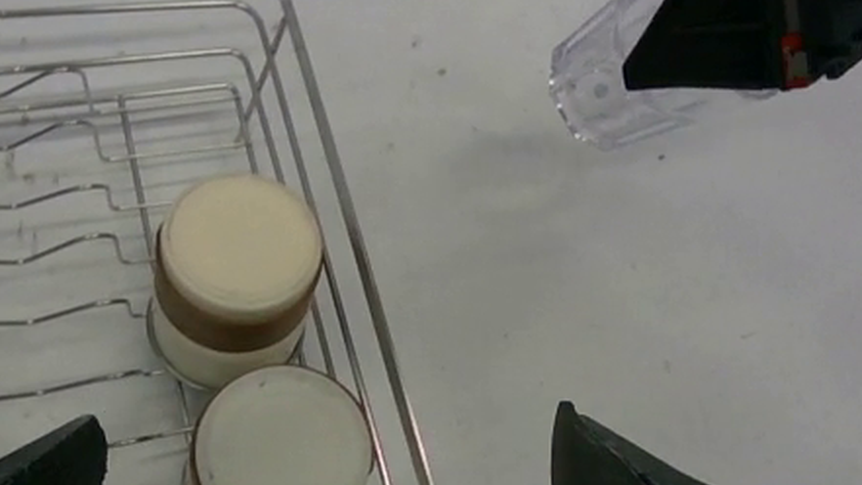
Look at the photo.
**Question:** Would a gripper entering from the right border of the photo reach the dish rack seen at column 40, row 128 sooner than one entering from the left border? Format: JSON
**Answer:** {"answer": "no"}

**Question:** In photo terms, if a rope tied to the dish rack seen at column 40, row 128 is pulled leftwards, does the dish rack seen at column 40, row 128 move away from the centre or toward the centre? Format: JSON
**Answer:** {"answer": "away from the centre"}

